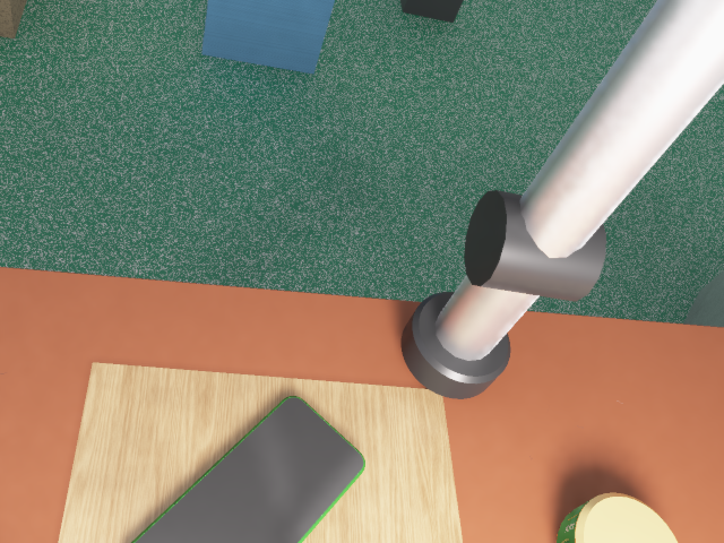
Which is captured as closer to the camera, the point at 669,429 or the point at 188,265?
the point at 669,429

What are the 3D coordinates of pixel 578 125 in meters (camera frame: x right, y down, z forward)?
(0.117, -0.079, 0.371)

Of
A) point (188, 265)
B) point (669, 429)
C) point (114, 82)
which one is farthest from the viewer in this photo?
point (114, 82)

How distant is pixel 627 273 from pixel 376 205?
697 mm

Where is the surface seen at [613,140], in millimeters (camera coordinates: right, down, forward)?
(129, -67, 353)

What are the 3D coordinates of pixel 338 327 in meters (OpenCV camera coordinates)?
(-0.019, 0.045, 0.553)

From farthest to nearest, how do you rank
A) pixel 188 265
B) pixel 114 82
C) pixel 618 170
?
pixel 114 82 > pixel 188 265 > pixel 618 170

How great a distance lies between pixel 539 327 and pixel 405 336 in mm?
140

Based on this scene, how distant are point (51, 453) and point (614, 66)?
1.313 feet

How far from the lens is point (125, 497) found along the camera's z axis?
43.3cm

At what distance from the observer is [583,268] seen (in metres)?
0.43

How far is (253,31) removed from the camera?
179.6 centimetres

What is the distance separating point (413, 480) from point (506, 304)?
0.471 ft

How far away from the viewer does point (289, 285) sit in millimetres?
1491

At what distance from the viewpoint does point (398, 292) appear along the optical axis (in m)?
1.57

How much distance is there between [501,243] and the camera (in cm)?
41.7

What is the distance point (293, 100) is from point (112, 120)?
1.550 feet

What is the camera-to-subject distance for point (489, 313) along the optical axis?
1.562 feet

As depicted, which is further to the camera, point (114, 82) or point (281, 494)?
point (114, 82)

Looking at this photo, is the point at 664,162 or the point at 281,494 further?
the point at 664,162

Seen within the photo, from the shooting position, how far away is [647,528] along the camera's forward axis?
19.14 inches

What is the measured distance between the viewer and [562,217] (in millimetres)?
397

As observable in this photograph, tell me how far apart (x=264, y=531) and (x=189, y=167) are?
1.28 meters
